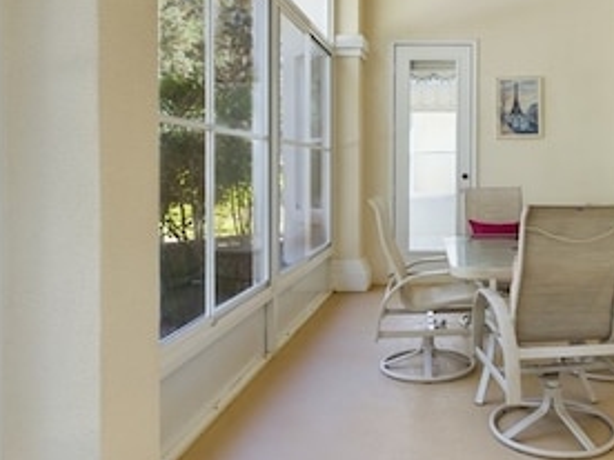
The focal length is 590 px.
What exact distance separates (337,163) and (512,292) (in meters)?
3.47

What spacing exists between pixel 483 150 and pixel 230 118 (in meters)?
3.10

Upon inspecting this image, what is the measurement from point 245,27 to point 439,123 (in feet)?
9.11

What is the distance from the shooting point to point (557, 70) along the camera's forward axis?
202 inches

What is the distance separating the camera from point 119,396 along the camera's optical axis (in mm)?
1481

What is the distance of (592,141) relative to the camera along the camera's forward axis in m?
5.13

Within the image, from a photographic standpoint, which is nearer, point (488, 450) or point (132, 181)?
point (132, 181)

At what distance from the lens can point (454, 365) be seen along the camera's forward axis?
316 cm

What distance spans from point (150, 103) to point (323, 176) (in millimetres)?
3625

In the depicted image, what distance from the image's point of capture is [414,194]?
5.59 m

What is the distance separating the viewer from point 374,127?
5.51 meters

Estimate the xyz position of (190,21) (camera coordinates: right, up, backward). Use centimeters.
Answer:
(-47, 90, -257)

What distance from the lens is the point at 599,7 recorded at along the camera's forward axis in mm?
4988

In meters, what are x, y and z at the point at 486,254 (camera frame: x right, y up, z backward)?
(0.89, -0.12, -2.78)

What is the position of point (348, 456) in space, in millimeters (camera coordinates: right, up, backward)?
(181, -832, -2303)

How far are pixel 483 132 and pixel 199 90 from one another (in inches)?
135

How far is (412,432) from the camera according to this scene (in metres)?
2.45

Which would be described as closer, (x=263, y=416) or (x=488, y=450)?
(x=488, y=450)

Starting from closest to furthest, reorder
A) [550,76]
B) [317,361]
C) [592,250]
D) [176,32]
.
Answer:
1. [592,250]
2. [176,32]
3. [317,361]
4. [550,76]

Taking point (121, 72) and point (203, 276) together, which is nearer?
point (121, 72)

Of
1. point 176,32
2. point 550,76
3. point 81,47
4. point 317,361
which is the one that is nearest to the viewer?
point 81,47

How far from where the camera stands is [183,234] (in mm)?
2619

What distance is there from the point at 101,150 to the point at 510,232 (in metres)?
3.03
